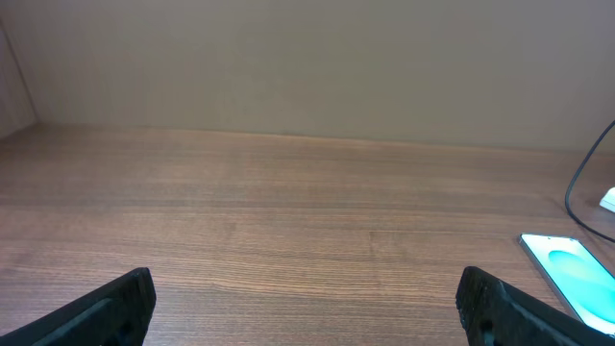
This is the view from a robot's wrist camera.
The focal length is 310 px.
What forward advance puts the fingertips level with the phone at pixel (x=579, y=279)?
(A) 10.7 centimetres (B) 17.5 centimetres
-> (B) 17.5 centimetres
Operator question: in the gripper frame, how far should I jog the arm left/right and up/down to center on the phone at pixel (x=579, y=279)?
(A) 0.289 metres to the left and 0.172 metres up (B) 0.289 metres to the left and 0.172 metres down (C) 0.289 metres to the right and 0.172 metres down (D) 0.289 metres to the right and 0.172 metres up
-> (C) 0.289 metres to the right and 0.172 metres down
